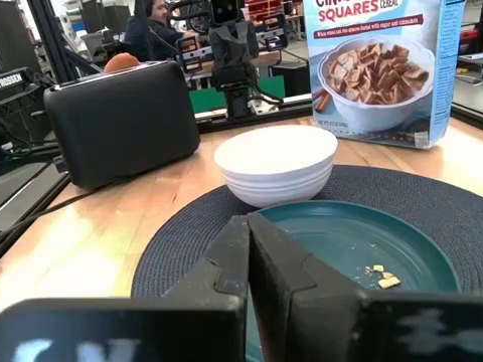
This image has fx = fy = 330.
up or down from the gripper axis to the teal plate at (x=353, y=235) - Down.
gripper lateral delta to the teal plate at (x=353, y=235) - 131 mm right.
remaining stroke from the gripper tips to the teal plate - 188 mm.
